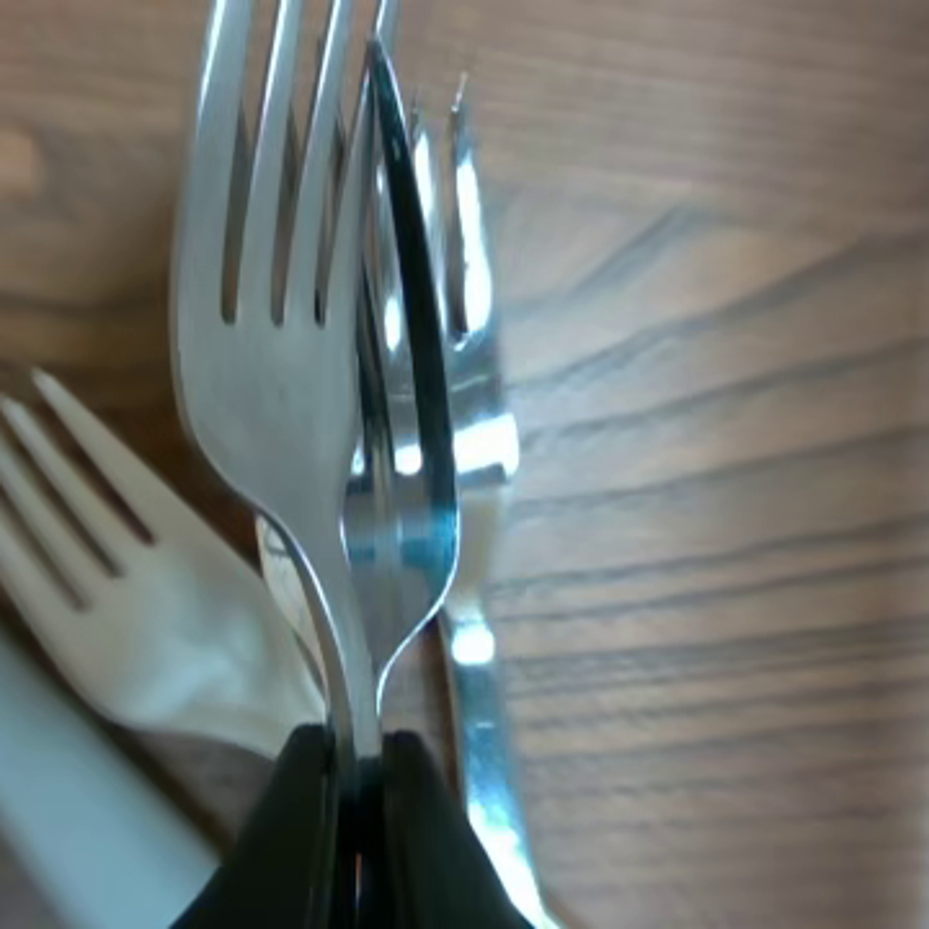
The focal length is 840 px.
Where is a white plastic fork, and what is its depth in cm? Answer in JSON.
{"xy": [163, 633], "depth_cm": 11.6}
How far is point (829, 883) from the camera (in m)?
0.14
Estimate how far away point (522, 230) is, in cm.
13.4
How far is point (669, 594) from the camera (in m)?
0.14
